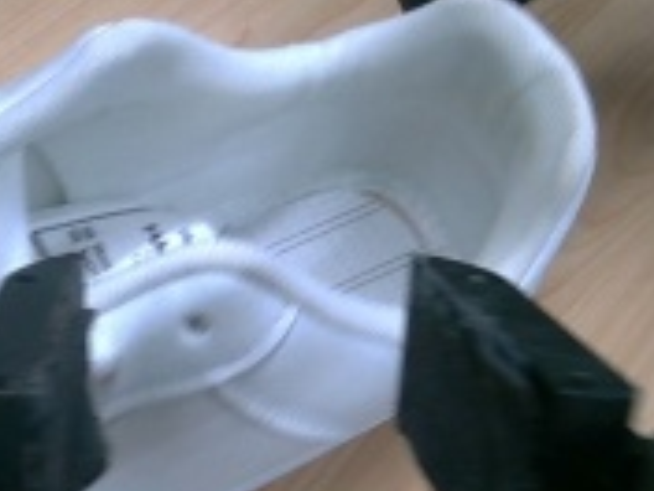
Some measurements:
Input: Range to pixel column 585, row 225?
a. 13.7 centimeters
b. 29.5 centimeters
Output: b
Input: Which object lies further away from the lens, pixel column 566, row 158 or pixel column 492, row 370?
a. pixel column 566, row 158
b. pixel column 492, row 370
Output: a
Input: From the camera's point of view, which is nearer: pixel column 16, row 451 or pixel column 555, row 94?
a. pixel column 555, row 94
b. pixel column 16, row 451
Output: b
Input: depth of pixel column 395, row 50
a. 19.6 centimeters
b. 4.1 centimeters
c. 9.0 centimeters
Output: a
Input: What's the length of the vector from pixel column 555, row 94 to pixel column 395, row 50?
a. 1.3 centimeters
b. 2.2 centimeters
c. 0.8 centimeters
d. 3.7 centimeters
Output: d
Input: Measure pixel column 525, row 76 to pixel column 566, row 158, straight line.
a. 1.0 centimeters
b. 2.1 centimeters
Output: b
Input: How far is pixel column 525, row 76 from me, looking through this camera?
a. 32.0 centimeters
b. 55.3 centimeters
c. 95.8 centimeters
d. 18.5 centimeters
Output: d
